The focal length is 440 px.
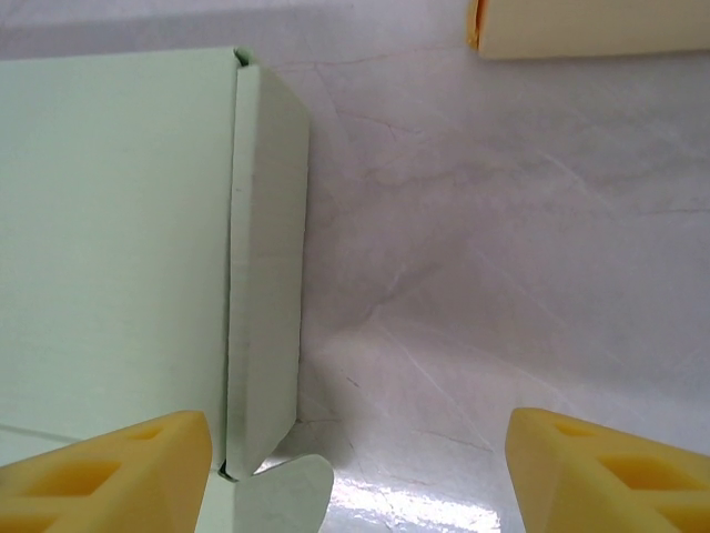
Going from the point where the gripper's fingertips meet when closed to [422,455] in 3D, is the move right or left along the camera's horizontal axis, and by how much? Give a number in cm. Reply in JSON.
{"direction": "right", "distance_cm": 2.1}

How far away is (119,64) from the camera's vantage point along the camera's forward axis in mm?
109

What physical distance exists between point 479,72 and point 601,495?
0.376 feet

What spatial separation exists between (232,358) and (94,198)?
5.6 centimetres

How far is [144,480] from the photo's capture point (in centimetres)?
6.7

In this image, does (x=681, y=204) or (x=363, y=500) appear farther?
(x=363, y=500)

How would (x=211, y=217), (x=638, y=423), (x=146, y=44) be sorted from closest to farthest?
(x=211, y=217)
(x=638, y=423)
(x=146, y=44)

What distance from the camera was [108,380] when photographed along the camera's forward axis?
113 millimetres

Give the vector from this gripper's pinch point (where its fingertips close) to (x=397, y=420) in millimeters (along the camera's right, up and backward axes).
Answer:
(14, -13, -46)

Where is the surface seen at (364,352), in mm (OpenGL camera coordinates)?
(5, -27, -140)

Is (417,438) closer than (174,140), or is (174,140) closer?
(174,140)

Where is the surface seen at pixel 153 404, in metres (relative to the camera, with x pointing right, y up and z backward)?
(-0.049, -0.034, -0.109)

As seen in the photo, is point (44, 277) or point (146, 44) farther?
point (146, 44)

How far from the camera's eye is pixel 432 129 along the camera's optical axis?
134 mm

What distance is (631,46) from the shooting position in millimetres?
114

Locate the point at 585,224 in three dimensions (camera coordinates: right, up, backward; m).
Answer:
(0.068, 0.012, -0.125)

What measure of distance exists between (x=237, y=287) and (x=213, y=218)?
0.057 ft

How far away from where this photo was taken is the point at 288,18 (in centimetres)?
14.3

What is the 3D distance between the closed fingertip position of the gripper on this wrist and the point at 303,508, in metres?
0.04

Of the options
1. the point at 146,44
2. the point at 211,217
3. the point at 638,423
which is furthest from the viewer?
the point at 146,44

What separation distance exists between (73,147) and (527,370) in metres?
0.14

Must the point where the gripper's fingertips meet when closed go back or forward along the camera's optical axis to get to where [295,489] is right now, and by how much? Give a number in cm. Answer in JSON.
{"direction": "forward", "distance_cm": 2.2}

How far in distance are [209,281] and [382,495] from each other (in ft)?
0.30

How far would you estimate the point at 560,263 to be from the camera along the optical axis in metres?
0.13

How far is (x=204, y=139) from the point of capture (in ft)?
0.34

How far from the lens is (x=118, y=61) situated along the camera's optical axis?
0.11 metres
